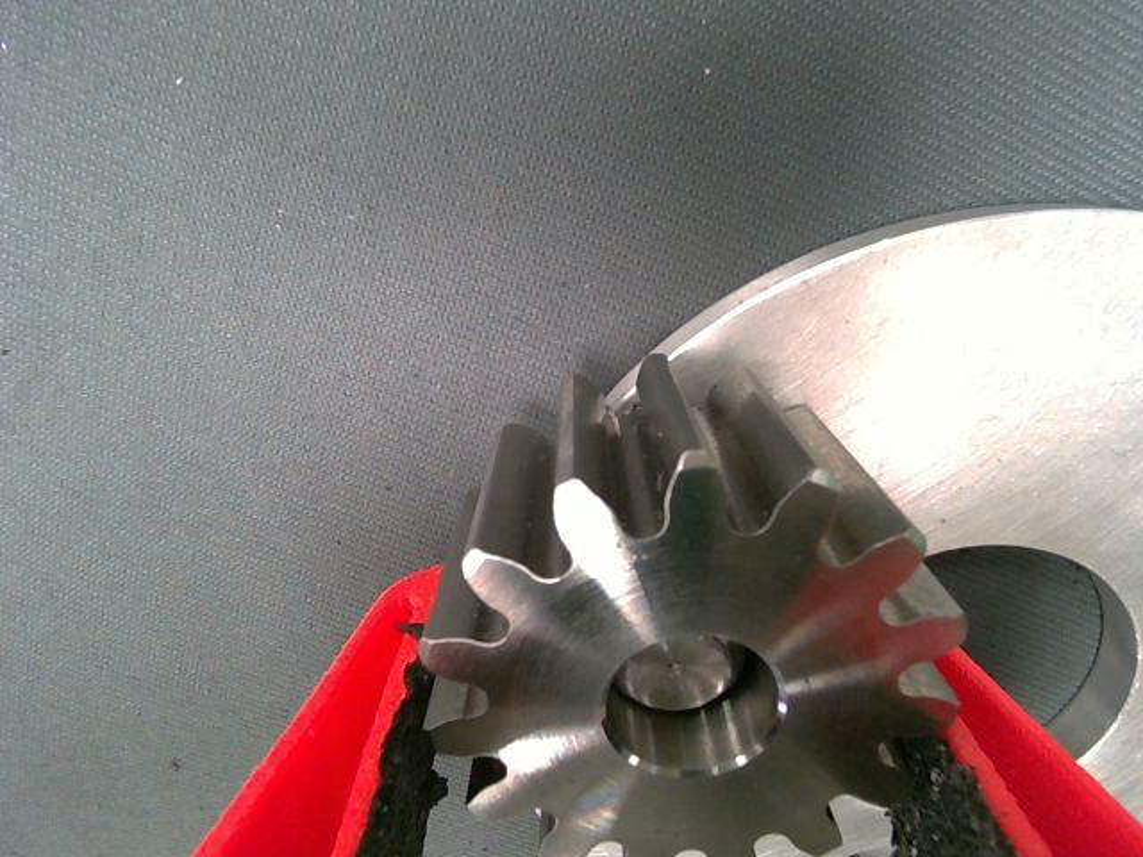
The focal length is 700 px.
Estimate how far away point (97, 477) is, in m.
0.098
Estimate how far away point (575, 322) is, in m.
0.089
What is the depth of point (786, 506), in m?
0.060
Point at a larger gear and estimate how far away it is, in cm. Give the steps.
Location: (688, 629)
Opposite edges: (436, 606), (956, 606)
Size in pixels = 956 − 436 = 520 px
True size ≈ 5.0 cm
Depth = focal length × true size ÷ size in pixels = 700 × 5.0 ÷ 520 = 6.7 cm
